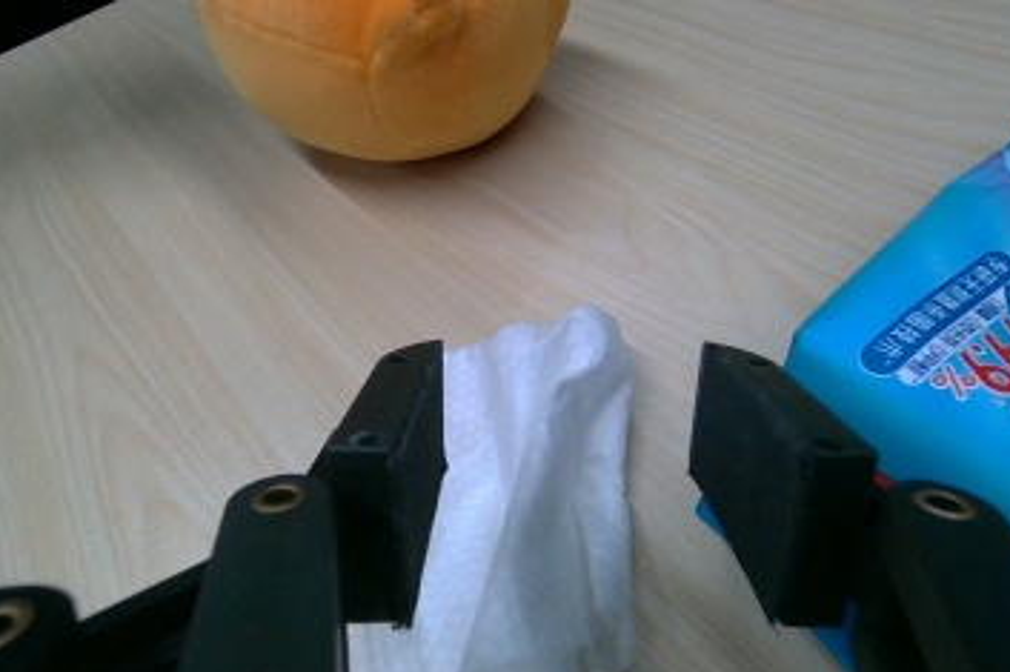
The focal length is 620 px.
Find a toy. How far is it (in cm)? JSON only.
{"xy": [390, 78], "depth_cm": 20.5}
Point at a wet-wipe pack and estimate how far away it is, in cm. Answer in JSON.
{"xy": [954, 350], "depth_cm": 9.9}
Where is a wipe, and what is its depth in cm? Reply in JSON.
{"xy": [525, 607], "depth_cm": 12.8}
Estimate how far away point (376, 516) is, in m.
0.073
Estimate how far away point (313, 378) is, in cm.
20.2
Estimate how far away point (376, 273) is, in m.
0.228
